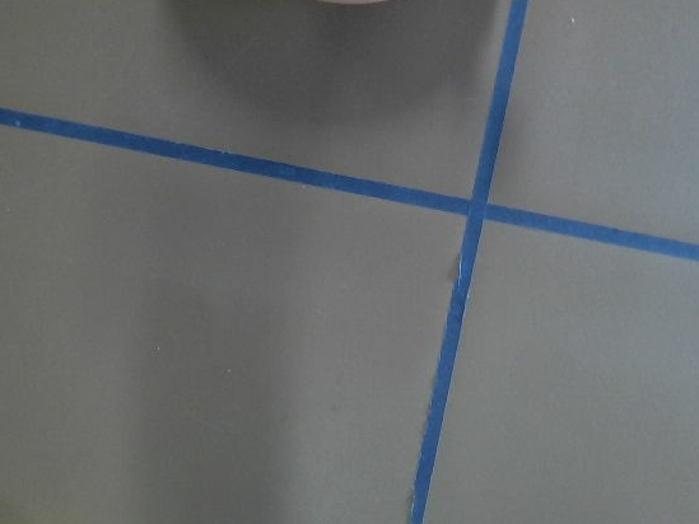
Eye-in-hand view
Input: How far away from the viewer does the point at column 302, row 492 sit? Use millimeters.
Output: Around 368 mm.
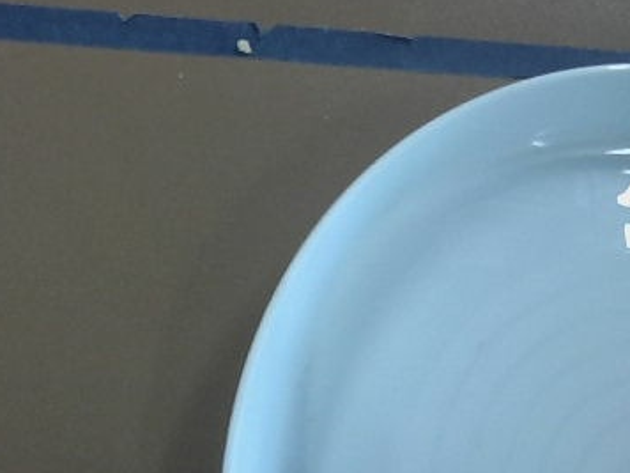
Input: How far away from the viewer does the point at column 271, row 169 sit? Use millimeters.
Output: Around 184 mm.
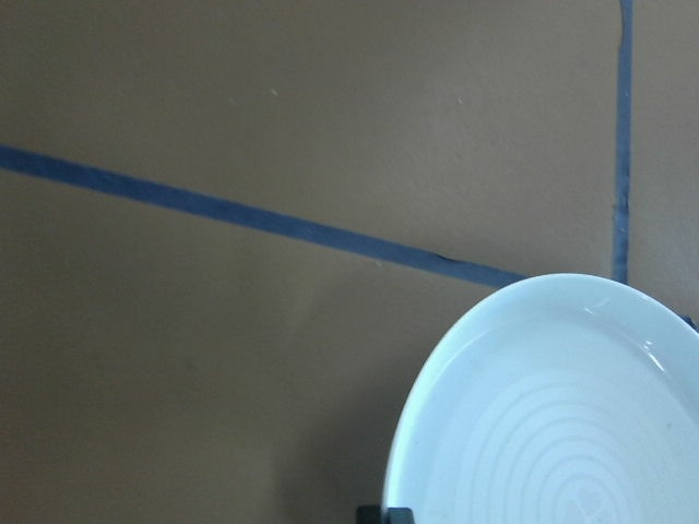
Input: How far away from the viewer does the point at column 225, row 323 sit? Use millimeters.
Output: Around 215 mm.
